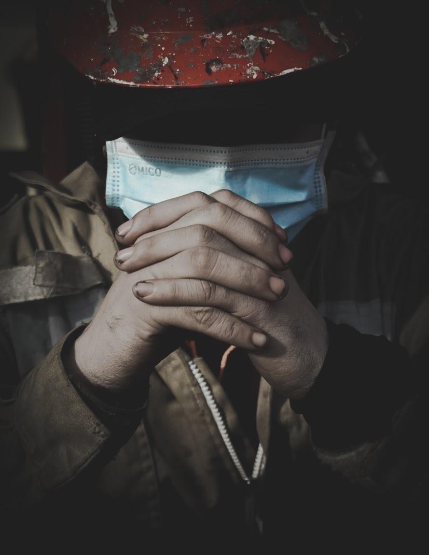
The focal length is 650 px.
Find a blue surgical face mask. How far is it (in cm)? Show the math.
Location: (217, 171)
Edge pixels: (107, 171), (324, 181)
Span in pixels = sqrt((324 - 107)^2 + (181 - 171)^2) = 217 px
Actual span ≈ 14.8 cm
Distance = focal length * actual span / span in pixels = 650 * 14.8 / 217 = 44.3 cm
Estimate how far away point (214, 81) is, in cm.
39.7
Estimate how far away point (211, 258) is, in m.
0.351
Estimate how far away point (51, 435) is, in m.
0.384
